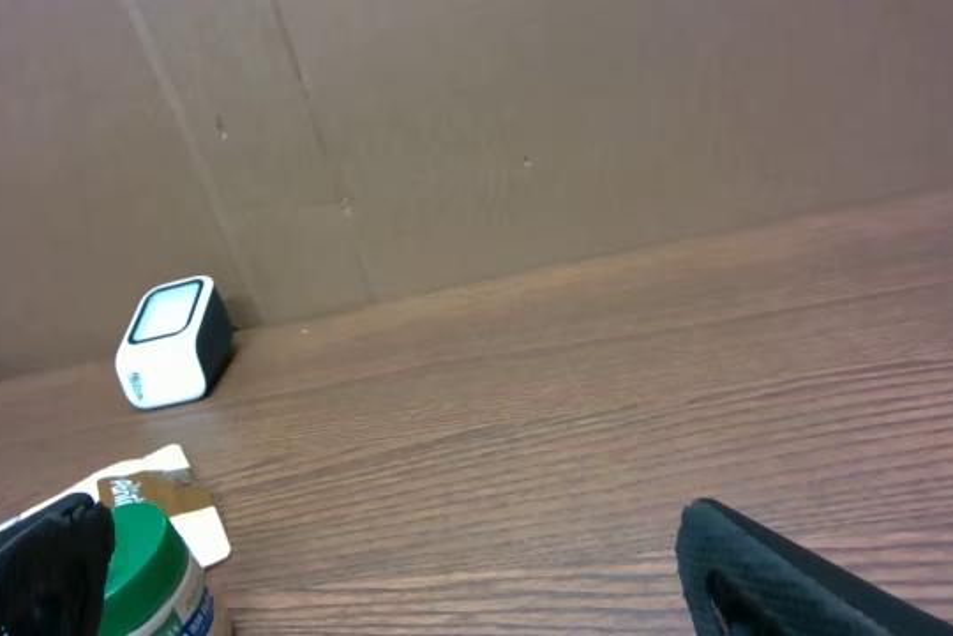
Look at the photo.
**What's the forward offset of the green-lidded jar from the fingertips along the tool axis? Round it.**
4 inches.

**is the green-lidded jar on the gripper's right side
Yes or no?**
No.

